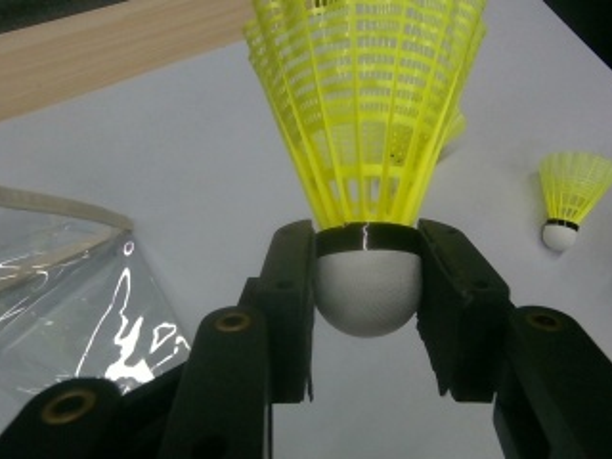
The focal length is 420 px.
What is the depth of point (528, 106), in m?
0.44
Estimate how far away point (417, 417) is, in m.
0.29
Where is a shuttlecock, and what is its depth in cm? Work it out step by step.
Pixel: (580, 174)
Endpoints: (540, 177), (589, 210)
Size in the image = sqrt((589 - 540)^2 + (210 - 177)^2) = 59 px
True size ≈ 4.9 cm
Depth = focal length * true size / size in the image = 420 * 4.9 / 59 = 34.9 cm
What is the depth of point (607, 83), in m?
0.48
